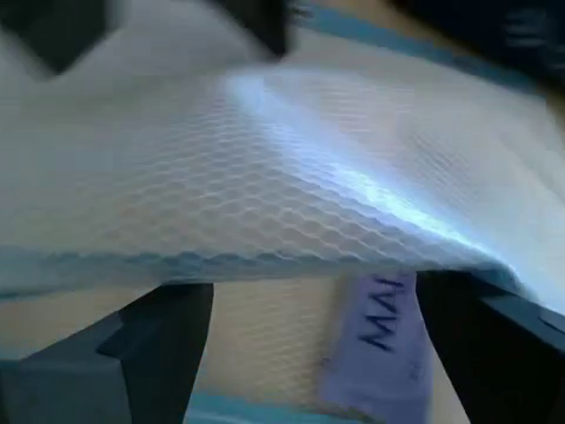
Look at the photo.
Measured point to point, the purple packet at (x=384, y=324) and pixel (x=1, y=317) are 6 inches apart.
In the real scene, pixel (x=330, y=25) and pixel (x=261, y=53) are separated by 3 inches, point to point.
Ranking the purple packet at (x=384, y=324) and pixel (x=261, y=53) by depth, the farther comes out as pixel (x=261, y=53).
